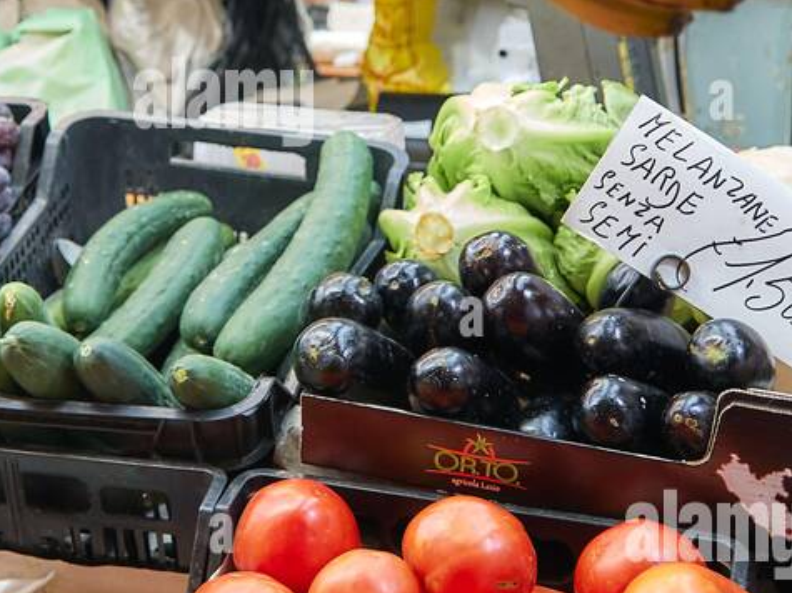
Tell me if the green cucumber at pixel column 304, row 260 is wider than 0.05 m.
no
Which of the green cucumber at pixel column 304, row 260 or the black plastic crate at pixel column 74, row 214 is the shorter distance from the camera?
the green cucumber
